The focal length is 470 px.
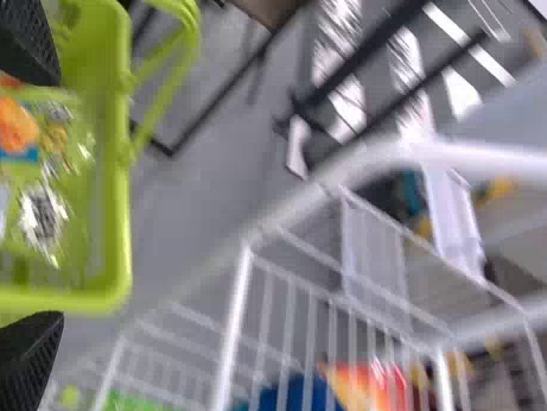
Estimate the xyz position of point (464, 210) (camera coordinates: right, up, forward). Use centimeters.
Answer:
(72.8, -2.0, 183.5)

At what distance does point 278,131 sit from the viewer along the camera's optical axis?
220.4 cm

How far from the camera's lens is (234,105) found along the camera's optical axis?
2.109m

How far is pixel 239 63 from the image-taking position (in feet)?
7.364

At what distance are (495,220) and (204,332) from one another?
4.057 ft

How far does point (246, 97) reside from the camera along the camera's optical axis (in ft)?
7.179

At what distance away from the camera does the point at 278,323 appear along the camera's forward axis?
163.5cm

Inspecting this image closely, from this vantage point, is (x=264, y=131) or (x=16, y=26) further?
(x=264, y=131)

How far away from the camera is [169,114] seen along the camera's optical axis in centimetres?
178.8

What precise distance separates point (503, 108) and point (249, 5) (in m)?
1.121

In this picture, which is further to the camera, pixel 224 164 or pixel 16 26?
pixel 224 164

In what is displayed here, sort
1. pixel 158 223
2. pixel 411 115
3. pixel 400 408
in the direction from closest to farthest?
1. pixel 400 408
2. pixel 158 223
3. pixel 411 115

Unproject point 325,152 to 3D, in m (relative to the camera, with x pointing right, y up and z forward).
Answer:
(0.249, 0.257, 2.285)

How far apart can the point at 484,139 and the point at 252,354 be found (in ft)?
4.460

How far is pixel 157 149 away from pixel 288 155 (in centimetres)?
67.8

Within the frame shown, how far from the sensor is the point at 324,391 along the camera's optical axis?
1.435ft

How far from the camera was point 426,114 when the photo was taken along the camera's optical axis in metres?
3.426

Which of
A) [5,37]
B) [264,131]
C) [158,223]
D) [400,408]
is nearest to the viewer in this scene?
[5,37]

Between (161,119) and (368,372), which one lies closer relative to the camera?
(368,372)

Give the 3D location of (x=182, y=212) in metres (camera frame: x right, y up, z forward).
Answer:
(-0.320, -0.022, 1.621)

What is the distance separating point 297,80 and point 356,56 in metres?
0.602

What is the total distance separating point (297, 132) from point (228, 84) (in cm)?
86.3

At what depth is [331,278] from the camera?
1901 millimetres
